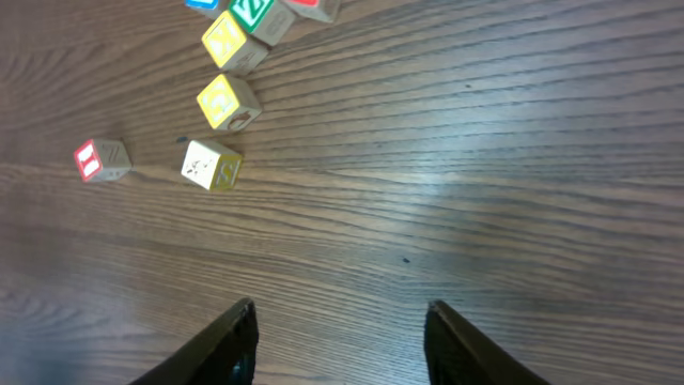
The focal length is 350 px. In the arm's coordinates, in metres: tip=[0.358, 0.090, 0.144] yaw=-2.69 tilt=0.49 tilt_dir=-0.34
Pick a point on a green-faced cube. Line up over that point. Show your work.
Green-faced cube: at (264, 17)
Spot straight below the gripper: (417, 224)
Offset right in the picture ~ -0.103 m
Offset up in the picture ~ 0.141 m
Picture right, in the arm's axes = (cos(yaw), sin(yaw)) = (cos(-2.69), sin(-2.69)) = (-0.900, -0.436)
Picture up, in the arm's axes = (-sin(yaw), cos(yaw)) = (0.436, -0.900)
Move = offset right * picture right + offset up * picture up = -0.103 * (-0.900, -0.436) + 0.141 * (0.436, -0.900) = (0.154, -0.082) m
Target = tip + move = (0.358, 0.090) + (0.154, -0.082) = (0.512, 0.008) m
Length of the move = sqrt(0.154**2 + (-0.082)**2) = 0.174 m
Lined up already (within 0.02 m)? 0.174 >= 0.02, so no
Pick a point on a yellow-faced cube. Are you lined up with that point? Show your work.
Yellow-faced cube: at (229, 103)
Spot straight below the gripper: (417, 224)
Offset right in the picture ~ -0.133 m
Offset up in the picture ~ 0.084 m
Picture right, in the arm's axes = (cos(yaw), sin(yaw)) = (cos(-2.69), sin(-2.69)) = (-0.900, -0.436)
Picture up, in the arm's axes = (-sin(yaw), cos(yaw)) = (0.436, -0.900)
Move = offset right * picture right + offset up * picture up = -0.133 * (-0.900, -0.436) + 0.084 * (0.436, -0.900) = (0.156, -0.018) m
Target = tip + move = (0.358, 0.090) + (0.156, -0.018) = (0.514, 0.072) m
Length of the move = sqrt(0.156**2 + (-0.018)**2) = 0.157 m
Lined up (within 0.02 m)? 0.157 >= 0.02, so no
